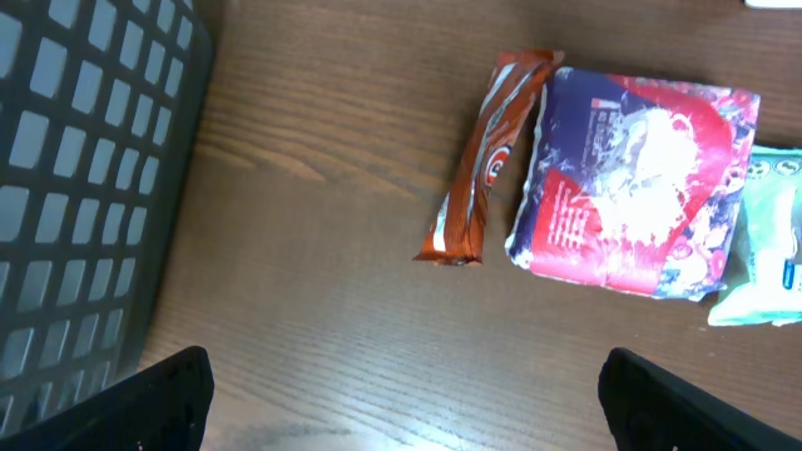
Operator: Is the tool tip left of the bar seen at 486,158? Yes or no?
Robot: Yes
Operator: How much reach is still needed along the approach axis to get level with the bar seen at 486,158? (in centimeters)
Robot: 21.1cm
